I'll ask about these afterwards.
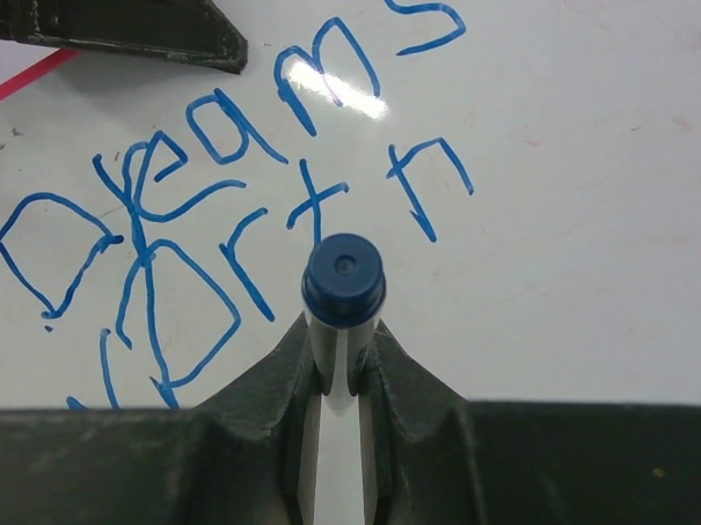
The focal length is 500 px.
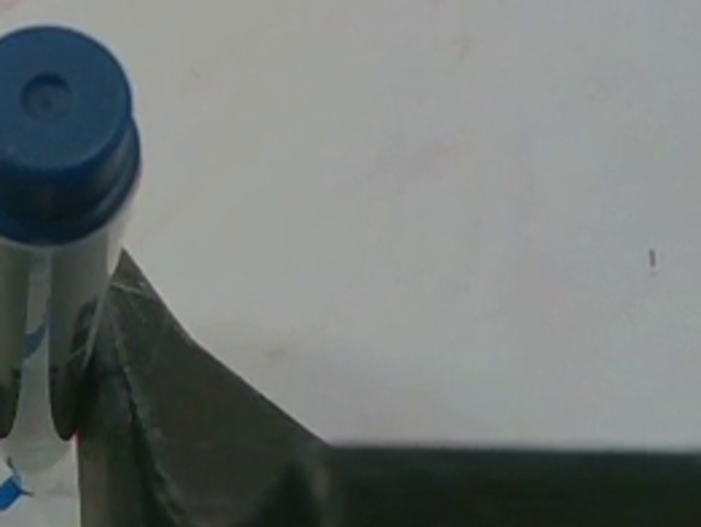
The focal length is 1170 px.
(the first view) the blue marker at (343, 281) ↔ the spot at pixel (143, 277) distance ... 7.1 inches
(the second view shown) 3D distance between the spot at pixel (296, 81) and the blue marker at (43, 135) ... 4.5 inches
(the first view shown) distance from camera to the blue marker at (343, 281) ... 2.9 inches
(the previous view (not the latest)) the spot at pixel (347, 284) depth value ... 2.9 inches
